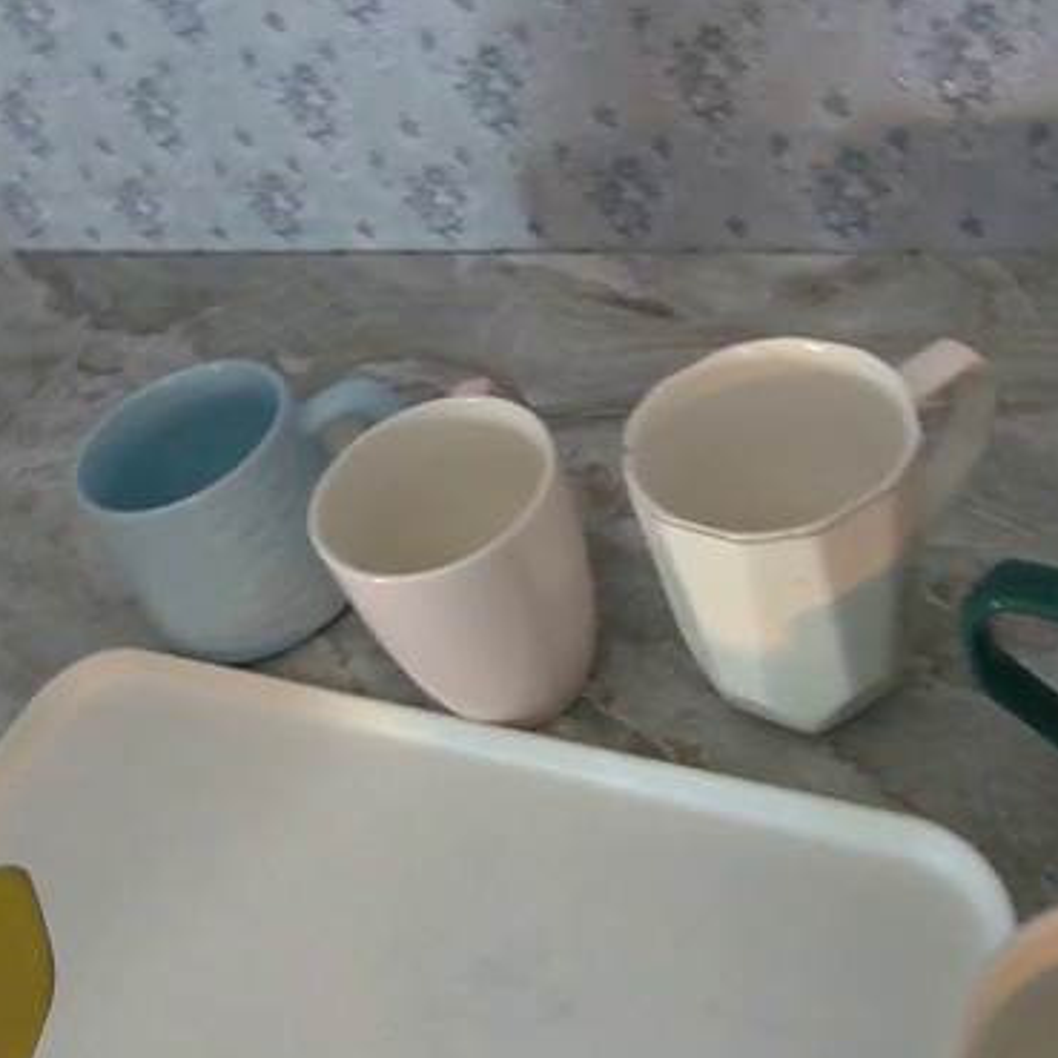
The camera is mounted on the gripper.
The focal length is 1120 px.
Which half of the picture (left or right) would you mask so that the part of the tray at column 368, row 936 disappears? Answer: Left.
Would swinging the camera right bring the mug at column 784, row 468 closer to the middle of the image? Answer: Yes.
